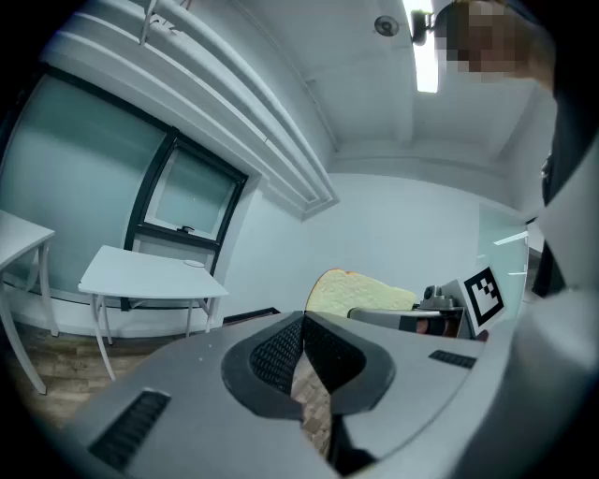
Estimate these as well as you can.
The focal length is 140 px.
Operator: Where along the depth axis is the bread, counting from the camera? In m, please. Digits only. If it isn't there, say "none".
Robot: 0.16
